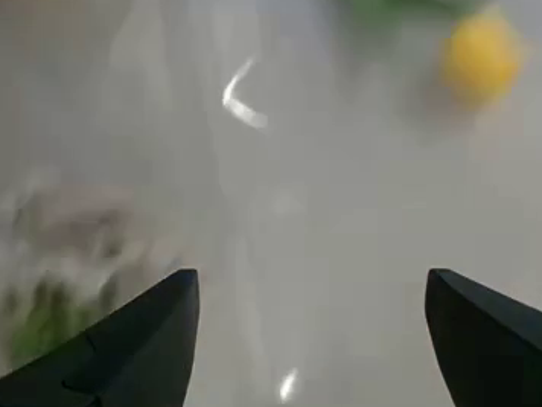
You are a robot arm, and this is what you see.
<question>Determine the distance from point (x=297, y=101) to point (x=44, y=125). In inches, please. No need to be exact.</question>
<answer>approx 7 inches</answer>
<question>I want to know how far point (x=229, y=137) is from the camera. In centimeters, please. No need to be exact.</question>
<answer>Estimated at 32 centimeters.</answer>
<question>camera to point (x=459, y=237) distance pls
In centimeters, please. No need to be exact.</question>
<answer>I'd estimate 27 centimeters.</answer>
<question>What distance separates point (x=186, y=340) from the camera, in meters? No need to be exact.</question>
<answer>I'd estimate 0.09 meters.</answer>
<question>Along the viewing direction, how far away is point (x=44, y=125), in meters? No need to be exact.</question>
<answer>0.34 meters or so.</answer>
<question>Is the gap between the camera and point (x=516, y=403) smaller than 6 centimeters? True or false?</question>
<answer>False.</answer>
